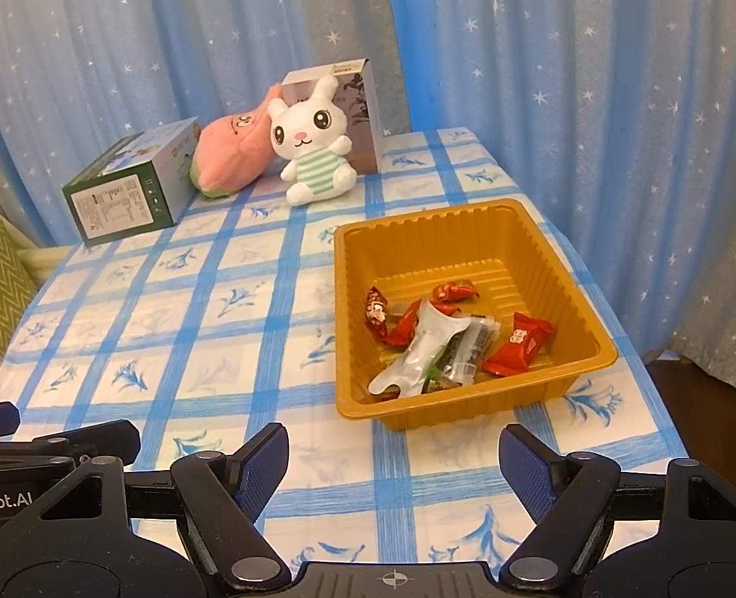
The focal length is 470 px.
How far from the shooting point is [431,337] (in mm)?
408

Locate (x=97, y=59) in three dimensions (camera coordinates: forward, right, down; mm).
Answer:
(944, -684, -603)

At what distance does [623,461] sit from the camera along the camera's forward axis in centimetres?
31.6

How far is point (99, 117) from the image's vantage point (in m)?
1.068

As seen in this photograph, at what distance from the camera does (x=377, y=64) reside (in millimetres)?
847

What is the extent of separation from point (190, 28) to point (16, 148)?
79.3 centimetres

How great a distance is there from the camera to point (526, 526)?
29.7 cm

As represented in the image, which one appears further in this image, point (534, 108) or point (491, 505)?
point (534, 108)

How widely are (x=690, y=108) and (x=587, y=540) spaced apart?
40.78 inches

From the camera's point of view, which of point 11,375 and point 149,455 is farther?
point 11,375

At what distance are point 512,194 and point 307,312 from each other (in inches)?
13.66

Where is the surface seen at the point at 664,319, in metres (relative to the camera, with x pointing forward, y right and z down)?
(1.121, 0.805, 0.049)

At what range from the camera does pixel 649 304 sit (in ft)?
3.569

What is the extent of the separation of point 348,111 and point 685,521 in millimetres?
743

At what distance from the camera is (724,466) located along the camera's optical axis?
95.3 cm

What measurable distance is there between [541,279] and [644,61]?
0.652 m

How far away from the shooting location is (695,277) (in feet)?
3.355

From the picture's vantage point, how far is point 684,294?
106.2cm

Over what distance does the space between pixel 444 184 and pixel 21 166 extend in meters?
1.377

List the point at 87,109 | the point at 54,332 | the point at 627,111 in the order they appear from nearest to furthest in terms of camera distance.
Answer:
the point at 54,332
the point at 627,111
the point at 87,109

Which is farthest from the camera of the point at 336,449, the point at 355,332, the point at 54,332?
the point at 54,332

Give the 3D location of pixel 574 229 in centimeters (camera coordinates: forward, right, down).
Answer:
(96.5, 44.9, -15.6)

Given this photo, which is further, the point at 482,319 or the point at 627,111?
the point at 627,111
